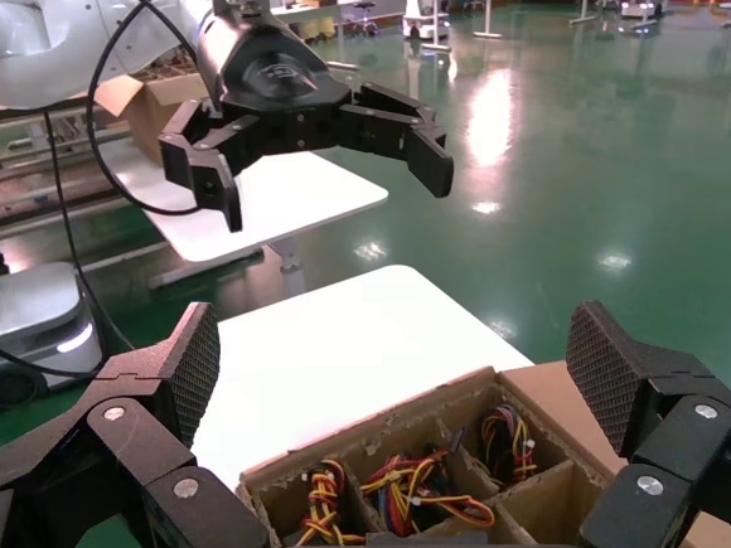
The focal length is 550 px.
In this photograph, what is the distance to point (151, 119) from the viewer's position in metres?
1.760

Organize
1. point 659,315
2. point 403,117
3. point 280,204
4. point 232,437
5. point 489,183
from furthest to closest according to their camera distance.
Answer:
point 489,183
point 659,315
point 280,204
point 232,437
point 403,117

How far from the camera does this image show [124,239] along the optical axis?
9.091 feet

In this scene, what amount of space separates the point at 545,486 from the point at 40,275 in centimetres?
206.7

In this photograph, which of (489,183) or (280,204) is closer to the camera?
(280,204)

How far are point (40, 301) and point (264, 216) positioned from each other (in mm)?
924

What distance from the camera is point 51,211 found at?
222.0cm

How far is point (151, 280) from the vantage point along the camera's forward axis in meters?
2.470

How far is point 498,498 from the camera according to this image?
0.414m

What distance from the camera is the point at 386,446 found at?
48.0 cm

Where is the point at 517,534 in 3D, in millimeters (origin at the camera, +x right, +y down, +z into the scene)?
(110, 189, 393)

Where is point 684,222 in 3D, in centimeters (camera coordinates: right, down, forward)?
(148.4, -23.9, 257.4)

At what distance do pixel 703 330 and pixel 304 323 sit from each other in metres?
1.564

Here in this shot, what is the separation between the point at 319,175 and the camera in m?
1.740

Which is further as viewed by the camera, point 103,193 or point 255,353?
point 103,193

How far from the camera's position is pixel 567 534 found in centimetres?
44.7

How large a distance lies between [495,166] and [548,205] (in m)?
0.560

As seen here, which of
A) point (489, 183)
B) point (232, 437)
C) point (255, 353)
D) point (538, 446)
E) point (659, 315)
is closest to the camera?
point (538, 446)

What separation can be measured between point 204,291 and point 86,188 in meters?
0.649

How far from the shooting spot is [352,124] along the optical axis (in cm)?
32.7

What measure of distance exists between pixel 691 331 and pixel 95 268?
2.441 meters

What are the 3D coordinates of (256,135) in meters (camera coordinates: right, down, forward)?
(-0.064, -0.080, 0.321)

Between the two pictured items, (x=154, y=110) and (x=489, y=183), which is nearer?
(x=154, y=110)
